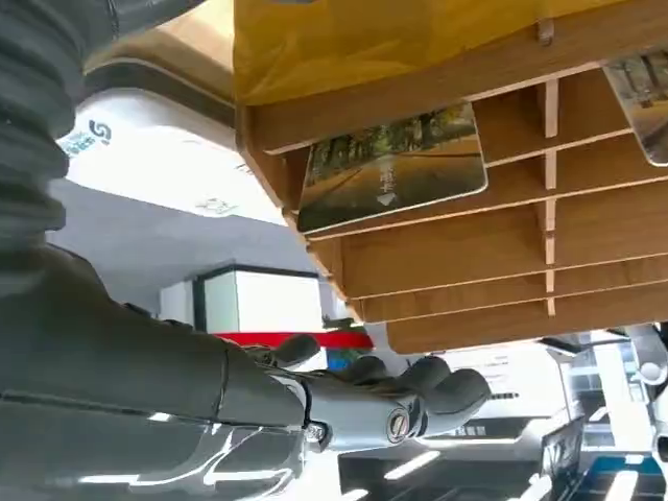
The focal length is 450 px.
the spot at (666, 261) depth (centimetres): 20.7
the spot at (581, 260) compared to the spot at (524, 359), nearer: spot at (581, 260)
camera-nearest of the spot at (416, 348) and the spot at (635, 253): spot at (635, 253)
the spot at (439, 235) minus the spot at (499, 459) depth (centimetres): -697.8
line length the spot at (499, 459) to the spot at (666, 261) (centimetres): 821.9
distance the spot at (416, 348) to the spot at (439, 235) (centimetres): 8.1
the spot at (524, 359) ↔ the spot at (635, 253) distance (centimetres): 784.3
